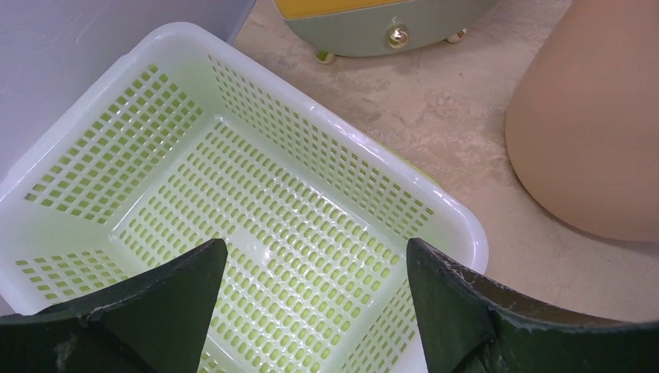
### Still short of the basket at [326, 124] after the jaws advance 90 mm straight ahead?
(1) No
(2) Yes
(2) Yes

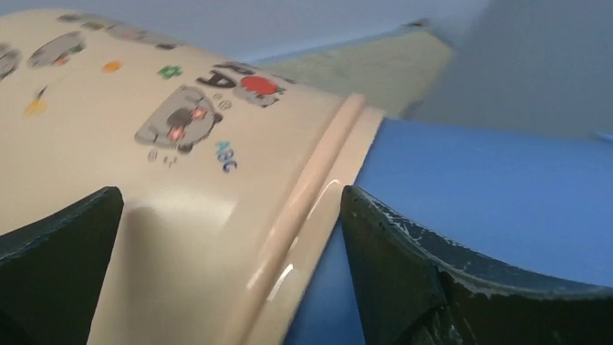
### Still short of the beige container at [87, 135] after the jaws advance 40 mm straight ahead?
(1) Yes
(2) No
(2) No

